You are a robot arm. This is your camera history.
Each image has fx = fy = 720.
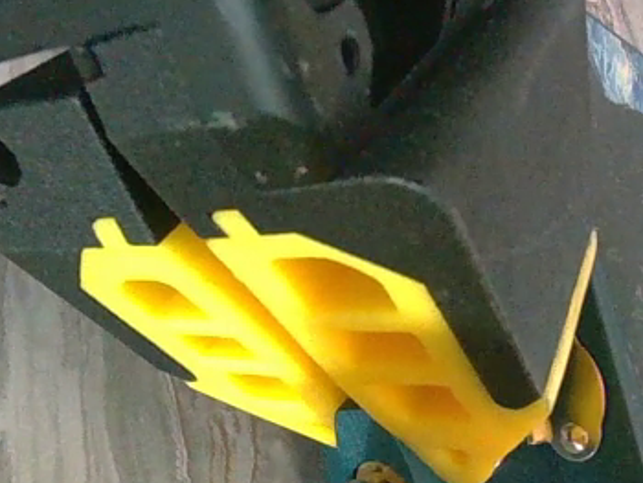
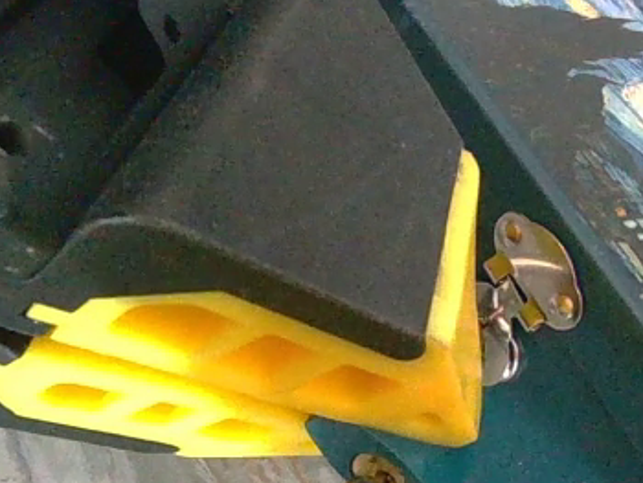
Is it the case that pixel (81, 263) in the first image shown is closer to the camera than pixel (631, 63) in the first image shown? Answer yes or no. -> Yes.
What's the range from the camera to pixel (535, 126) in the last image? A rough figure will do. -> Pixel (535, 126) in the last image sits about 125 mm away.
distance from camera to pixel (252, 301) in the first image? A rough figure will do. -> I'd estimate 79 mm.
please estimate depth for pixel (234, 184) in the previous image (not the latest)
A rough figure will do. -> Close to 57 mm.
